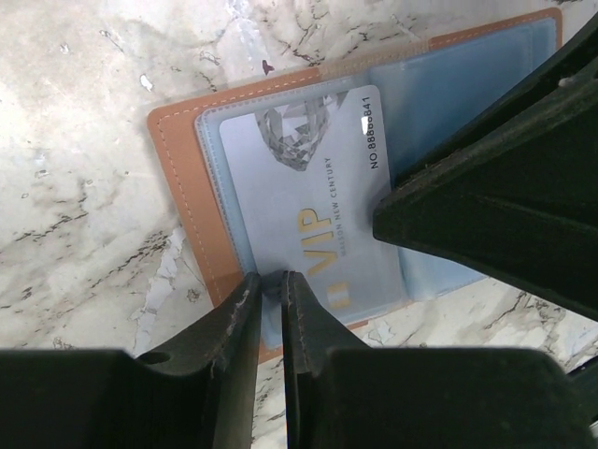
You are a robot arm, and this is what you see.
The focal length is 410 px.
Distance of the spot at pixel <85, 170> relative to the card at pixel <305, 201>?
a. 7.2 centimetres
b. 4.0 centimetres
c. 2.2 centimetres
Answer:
a.
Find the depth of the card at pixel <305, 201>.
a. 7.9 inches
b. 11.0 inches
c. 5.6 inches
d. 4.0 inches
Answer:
c.
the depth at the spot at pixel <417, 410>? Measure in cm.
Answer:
3.1 centimetres.
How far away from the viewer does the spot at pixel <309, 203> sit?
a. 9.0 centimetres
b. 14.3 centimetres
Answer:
b.
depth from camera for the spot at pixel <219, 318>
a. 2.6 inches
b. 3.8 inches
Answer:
b.
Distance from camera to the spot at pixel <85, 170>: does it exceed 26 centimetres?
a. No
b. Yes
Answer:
a.
